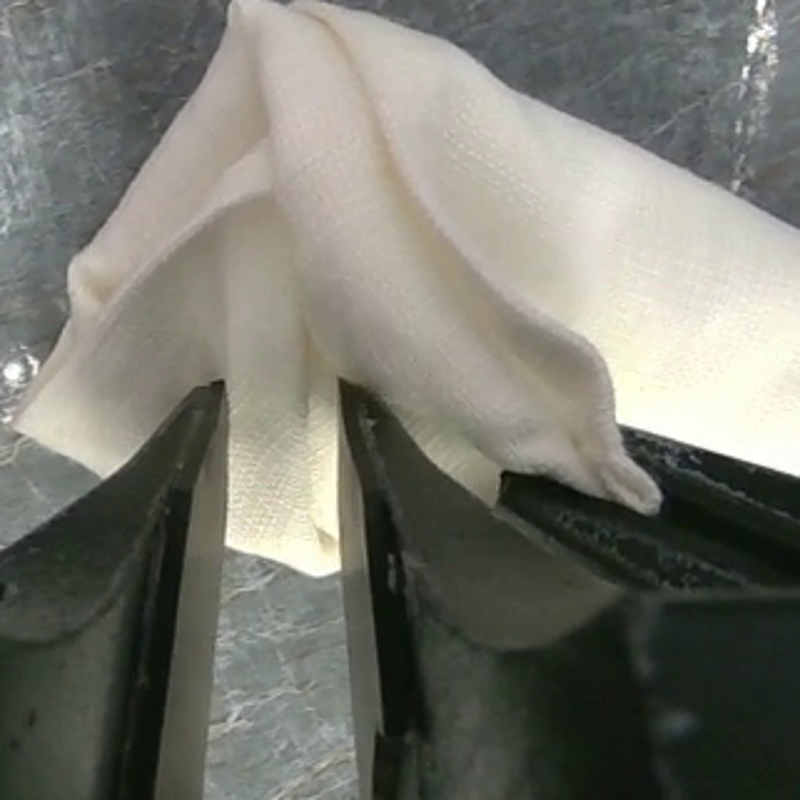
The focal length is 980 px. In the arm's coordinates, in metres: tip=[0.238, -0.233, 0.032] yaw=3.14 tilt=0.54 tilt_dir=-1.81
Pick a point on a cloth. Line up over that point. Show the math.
Cloth: at (357, 210)
Where the gripper would land: (280, 410)
Gap right in the image ≈ 0.008 m
Gap up in the image ≈ 0.036 m
Image right, in the arm's axes = (cos(yaw), sin(yaw)) = (cos(3.14), sin(3.14)) = (-1.000, 0.002)
Image up, in the arm's axes = (-sin(yaw), cos(yaw)) = (-0.002, -1.000)
Move = gap right × image right + gap up × image up = 0.008 × (-1.000, 0.002) + 0.036 × (-0.002, -1.000) = (-0.008, -0.036) m
Target = tip + move = (0.238, -0.233) + (-0.008, -0.036) = (0.230, -0.269) m
Length of the move = √((-0.008)² + (-0.036)²) = 0.037 m
Lined up to begin with (within 0.02 m)? 0.037 ≥ 0.02, so no
